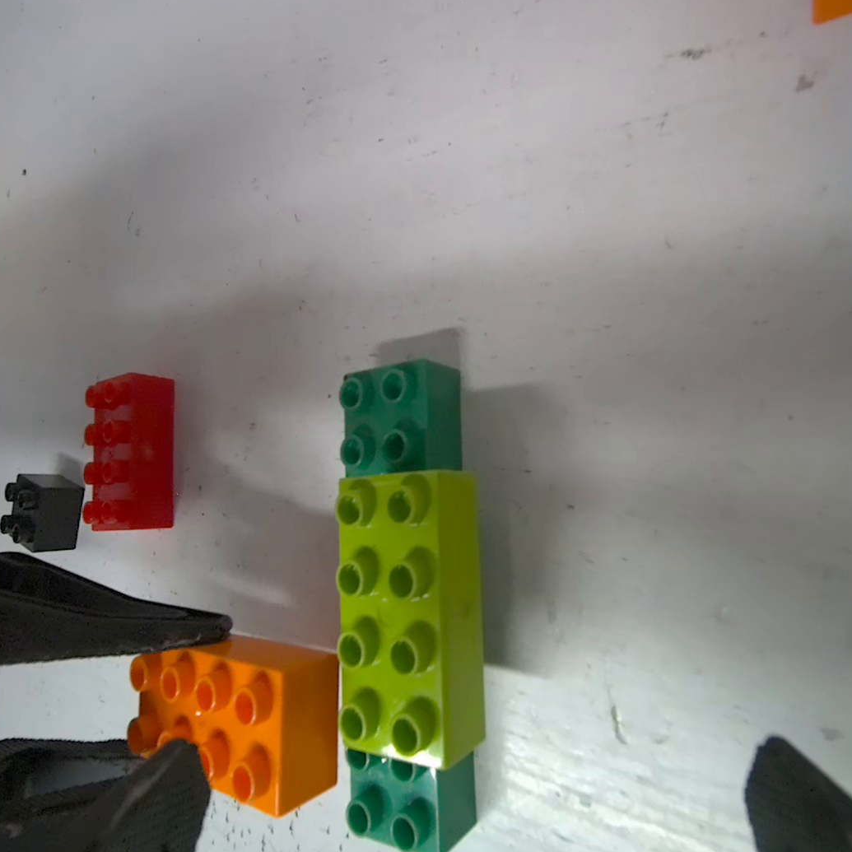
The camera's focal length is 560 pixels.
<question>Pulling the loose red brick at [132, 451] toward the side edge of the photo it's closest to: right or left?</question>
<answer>left</answer>
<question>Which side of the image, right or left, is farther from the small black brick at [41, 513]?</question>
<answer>right</answer>
